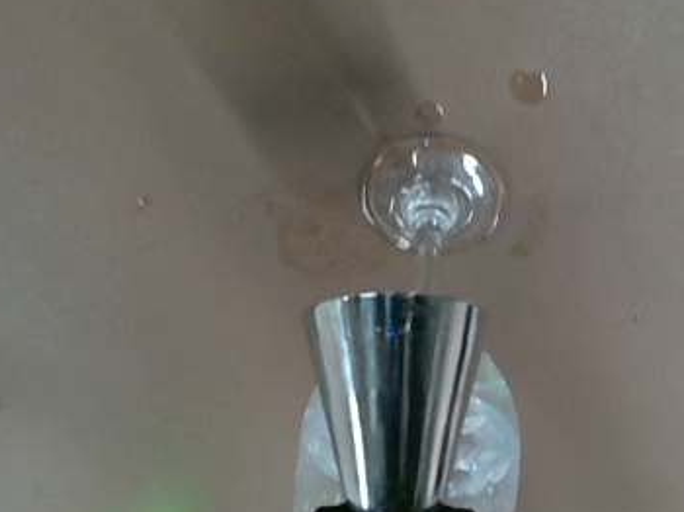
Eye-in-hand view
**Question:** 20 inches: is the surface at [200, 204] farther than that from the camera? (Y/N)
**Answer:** N.

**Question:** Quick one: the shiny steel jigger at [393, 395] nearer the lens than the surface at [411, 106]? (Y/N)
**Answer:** Y.

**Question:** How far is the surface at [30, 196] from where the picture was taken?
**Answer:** Around 0.403 meters.

